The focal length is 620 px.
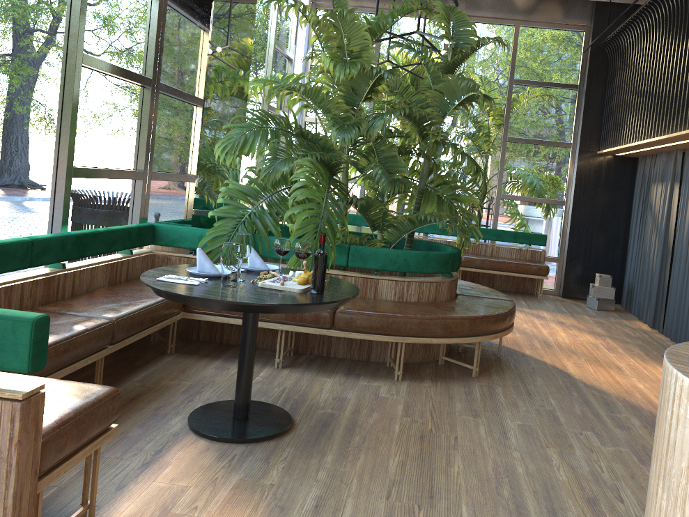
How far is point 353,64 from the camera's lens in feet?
15.1

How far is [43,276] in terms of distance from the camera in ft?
12.9

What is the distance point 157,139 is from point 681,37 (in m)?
4.75

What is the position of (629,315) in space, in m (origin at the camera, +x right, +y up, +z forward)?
(3.55, -0.72, 7.52)

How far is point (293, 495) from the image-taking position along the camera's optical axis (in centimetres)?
269

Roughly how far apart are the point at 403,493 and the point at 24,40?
3.03 meters

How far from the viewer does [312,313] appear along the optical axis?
4171 millimetres

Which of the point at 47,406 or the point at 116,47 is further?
the point at 116,47

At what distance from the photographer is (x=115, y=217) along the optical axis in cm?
463

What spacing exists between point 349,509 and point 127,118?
128 inches

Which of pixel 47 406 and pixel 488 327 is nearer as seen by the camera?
pixel 47 406

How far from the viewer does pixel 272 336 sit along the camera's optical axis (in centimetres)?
475

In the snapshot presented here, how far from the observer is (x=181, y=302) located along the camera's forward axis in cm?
287

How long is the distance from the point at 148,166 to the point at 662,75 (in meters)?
4.97

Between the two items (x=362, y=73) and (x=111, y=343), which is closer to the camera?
(x=111, y=343)

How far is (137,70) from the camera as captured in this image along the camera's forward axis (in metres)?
4.61

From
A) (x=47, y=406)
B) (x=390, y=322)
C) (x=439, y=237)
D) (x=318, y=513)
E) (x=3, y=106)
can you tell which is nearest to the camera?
(x=47, y=406)

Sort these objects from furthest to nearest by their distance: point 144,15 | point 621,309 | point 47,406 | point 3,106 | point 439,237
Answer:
point 439,237 → point 621,309 → point 144,15 → point 3,106 → point 47,406

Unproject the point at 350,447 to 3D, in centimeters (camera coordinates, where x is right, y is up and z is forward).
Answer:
(4, -94, 318)

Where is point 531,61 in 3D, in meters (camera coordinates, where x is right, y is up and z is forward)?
(2.61, 2.76, 8.31)

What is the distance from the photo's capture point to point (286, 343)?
4741mm

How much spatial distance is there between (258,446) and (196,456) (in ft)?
0.97

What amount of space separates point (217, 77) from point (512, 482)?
3694 mm
